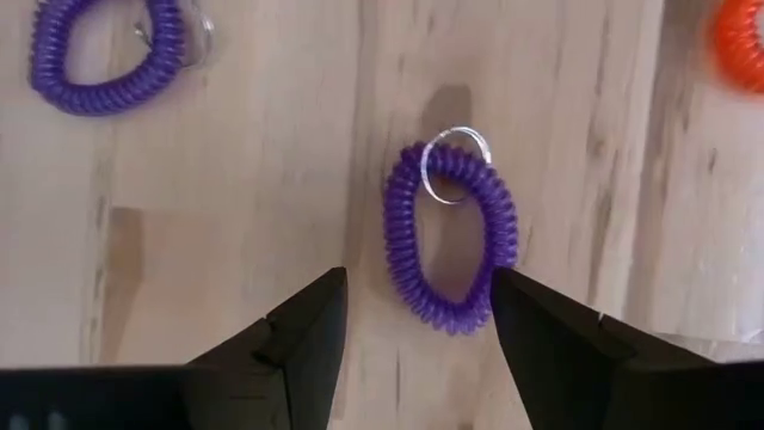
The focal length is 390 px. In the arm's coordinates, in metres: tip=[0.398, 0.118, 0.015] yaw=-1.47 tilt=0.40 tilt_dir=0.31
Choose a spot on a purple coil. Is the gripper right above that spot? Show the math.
Purple coil: at (115, 96)
Spot straight below the gripper: (424, 276)
Error right in the image ≈ -0.103 m
Error up in the image ≈ 0.059 m
Image right, in the arm's axes = (cos(yaw), sin(yaw)) = (cos(-1.47), sin(-1.47)) = (0.101, -0.995)
Image up, in the arm's axes = (-sin(yaw), cos(yaw)) = (0.995, 0.101)
Move = error right * image right + error up * image up = -0.103 * (0.101, -0.995) + 0.059 * (0.995, 0.101) = (0.048, 0.108) m
Goal = tip + move = (0.398, 0.118) + (0.048, 0.108) = (0.446, 0.226) m
Distance to move = sqrt(0.048^2 + 0.108^2) = 0.118 m
Lined up (within 0.02 m)? 0.118 >= 0.02, so no
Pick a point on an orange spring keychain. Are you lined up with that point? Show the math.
Orange spring keychain: at (738, 47)
Spot straight below the gripper: (424, 276)
Error right in the image ≈ 0.097 m
Error up in the image ≈ 0.073 m
Image right, in the arm's axes = (cos(yaw), sin(yaw)) = (cos(-1.47), sin(-1.47)) = (0.101, -0.995)
Image up, in the arm's axes = (-sin(yaw), cos(yaw)) = (0.995, 0.101)
Move = error right * image right + error up * image up = 0.097 * (0.101, -0.995) + 0.073 * (0.995, 0.101) = (0.082, -0.089) m
Goal = tip + move = (0.398, 0.118) + (0.082, -0.089) = (0.480, 0.029) m
Distance to move = sqrt(0.082^2 + (-0.089)^2) = 0.121 m
Lined up (within 0.02 m)? 0.121 >= 0.02, so no
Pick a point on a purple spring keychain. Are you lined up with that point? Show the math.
Purple spring keychain: at (433, 159)
Spot straight below the gripper: (424, 276)
Error right in the image ≈ 0.003 m
Error up in the image ≈ 0.037 m
Image right, in the arm's axes = (cos(yaw), sin(yaw)) = (cos(-1.47), sin(-1.47)) = (0.101, -0.995)
Image up, in the arm's axes = (-sin(yaw), cos(yaw)) = (0.995, 0.101)
Move = error right * image right + error up * image up = 0.003 * (0.101, -0.995) + 0.037 * (0.995, 0.101) = (0.037, 0.001) m
Goal = tip + move = (0.398, 0.118) + (0.037, 0.001) = (0.435, 0.119) m
Distance to move = sqrt(0.037^2 + 0.001^2) = 0.037 m
Lined up (within 0.02 m)? 0.037 >= 0.02, so no
